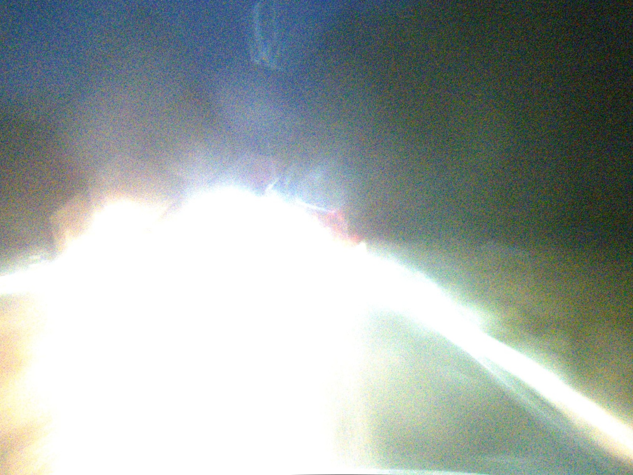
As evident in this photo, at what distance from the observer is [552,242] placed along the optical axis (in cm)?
2110

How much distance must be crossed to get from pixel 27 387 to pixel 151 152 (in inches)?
1448

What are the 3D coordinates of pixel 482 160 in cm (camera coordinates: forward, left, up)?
(2941, -771, 341)

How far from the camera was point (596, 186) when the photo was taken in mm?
17766

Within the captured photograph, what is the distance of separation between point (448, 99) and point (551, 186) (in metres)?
8.23

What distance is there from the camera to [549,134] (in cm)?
2302

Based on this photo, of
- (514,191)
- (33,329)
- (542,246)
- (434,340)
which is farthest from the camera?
(514,191)

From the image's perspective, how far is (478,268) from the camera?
2369cm

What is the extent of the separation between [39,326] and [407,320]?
6.60 m

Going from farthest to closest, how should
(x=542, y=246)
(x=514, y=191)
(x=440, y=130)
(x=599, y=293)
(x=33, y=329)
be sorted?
(x=440, y=130) > (x=514, y=191) > (x=542, y=246) > (x=599, y=293) > (x=33, y=329)

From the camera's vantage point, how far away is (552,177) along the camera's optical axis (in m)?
21.9

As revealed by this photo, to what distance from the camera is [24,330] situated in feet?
36.5

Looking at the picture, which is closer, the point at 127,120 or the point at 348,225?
the point at 348,225

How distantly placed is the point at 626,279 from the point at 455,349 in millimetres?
7850

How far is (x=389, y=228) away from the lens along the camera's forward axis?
165 ft

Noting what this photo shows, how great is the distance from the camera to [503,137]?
94.2 feet

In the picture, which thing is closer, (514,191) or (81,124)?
(514,191)

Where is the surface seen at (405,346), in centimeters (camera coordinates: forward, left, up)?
(892, -125, -145)

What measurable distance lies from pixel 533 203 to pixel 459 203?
8241 mm

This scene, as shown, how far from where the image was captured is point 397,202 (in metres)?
47.2

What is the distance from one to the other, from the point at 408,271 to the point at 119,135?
24.6 metres

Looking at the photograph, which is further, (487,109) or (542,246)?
(487,109)

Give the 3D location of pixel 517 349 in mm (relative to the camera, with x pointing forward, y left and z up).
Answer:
(8230, -2613, -1394)
